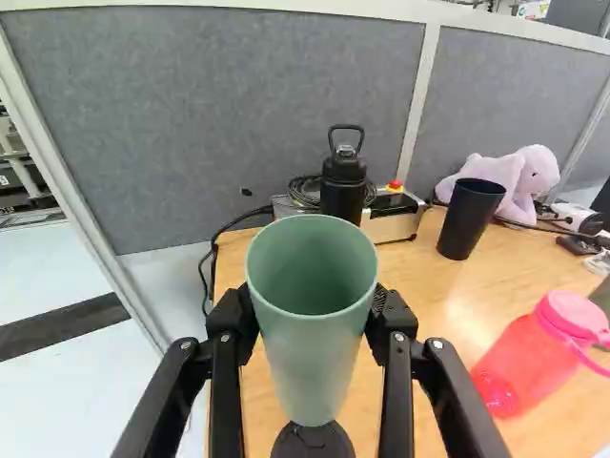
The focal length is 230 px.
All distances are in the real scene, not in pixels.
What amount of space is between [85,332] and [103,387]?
37.4 centimetres

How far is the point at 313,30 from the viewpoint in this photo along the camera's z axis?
0.474 m

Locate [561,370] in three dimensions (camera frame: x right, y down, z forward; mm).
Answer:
(234, 125, 205)

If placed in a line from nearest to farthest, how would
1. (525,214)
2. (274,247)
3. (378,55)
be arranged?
(274,247), (378,55), (525,214)

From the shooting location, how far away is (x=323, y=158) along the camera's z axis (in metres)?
0.637

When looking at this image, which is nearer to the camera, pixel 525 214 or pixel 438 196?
pixel 525 214

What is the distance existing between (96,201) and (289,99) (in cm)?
50.9

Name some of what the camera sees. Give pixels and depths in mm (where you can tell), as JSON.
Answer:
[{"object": "black cup", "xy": [469, 217], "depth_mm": 456}, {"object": "green cup", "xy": [314, 367], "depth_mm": 126}, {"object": "plush toy", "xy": [505, 178]}, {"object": "round black disc", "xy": [314, 444], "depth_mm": 250}, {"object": "black bottle", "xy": [343, 186], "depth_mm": 343}]

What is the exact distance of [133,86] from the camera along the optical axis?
438 millimetres

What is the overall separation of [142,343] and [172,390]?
1259 mm

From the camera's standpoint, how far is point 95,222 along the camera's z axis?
0.529 metres

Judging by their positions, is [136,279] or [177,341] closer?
[177,341]

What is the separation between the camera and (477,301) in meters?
0.423

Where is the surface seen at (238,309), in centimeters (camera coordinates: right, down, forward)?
(-4.4, 4.1, 13.2)

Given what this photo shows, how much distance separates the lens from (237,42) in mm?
450

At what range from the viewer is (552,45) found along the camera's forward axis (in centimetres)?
63.1

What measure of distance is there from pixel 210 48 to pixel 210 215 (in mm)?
368

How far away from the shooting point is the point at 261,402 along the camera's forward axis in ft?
0.944
